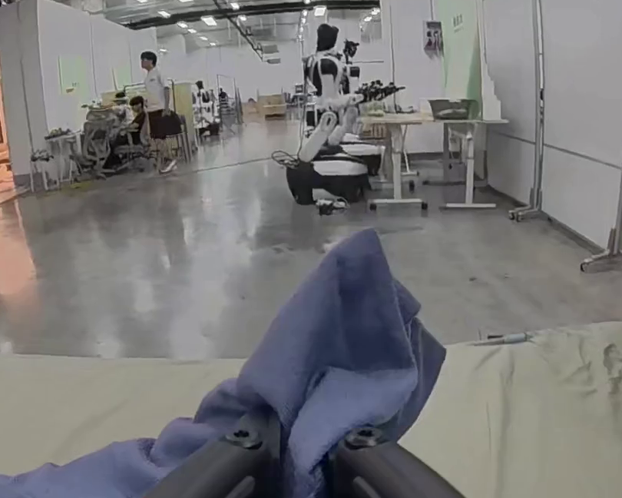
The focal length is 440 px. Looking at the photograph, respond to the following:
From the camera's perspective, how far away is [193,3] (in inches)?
260.33

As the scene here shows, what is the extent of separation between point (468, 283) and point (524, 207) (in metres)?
1.424

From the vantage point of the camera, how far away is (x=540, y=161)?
2962 mm

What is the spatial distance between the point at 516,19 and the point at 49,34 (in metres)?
6.603

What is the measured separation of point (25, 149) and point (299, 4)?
16.638ft

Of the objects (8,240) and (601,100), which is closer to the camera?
(601,100)

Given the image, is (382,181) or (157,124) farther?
(157,124)

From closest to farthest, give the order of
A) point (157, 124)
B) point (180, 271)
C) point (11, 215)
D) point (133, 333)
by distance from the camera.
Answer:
point (133, 333) → point (180, 271) → point (11, 215) → point (157, 124)

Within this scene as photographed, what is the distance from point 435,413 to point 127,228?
3.478 metres

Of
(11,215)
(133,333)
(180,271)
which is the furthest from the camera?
(11,215)

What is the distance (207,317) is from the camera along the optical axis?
2.062m

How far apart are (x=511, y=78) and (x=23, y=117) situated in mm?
6766

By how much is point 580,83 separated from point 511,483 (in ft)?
8.667

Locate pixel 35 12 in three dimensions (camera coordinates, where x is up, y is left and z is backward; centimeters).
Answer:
(362.6, 425.8, -522.1)

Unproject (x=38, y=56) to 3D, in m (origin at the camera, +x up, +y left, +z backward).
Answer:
(2.944, 4.215, -5.454)

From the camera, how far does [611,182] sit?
2128 millimetres

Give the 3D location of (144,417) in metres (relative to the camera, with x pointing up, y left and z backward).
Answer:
(-0.290, 0.282, -0.678)

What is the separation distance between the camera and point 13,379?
757 mm

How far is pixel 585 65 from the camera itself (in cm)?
218.1

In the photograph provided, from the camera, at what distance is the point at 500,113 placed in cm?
310.8

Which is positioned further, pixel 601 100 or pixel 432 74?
pixel 432 74

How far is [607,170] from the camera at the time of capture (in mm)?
2164

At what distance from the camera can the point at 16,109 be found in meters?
5.702
